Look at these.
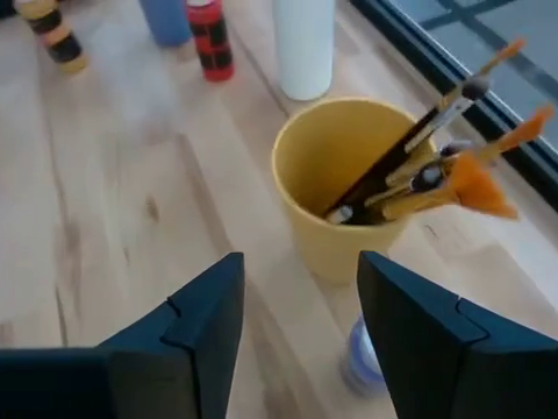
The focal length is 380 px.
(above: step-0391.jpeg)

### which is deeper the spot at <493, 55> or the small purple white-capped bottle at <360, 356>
The spot at <493, 55> sits farther back.

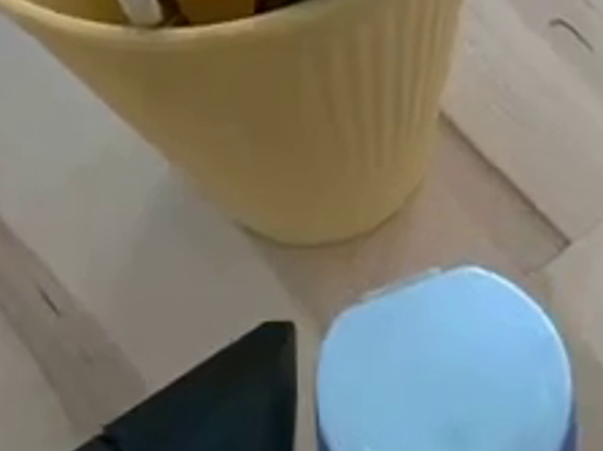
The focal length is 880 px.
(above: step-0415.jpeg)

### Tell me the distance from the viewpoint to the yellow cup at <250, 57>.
About 4 in from the camera.

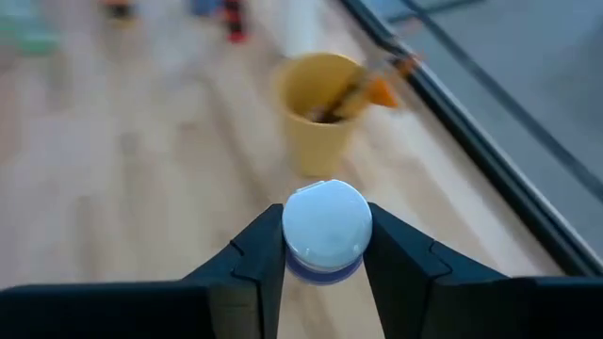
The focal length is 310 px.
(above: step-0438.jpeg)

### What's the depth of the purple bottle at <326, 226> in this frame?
Around 4 in.

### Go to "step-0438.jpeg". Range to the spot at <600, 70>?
Roughly 64 in.

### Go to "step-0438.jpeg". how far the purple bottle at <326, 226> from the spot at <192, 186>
Straight line: 10 in.

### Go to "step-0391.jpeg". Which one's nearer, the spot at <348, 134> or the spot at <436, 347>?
Pretty sure it's the spot at <436, 347>.

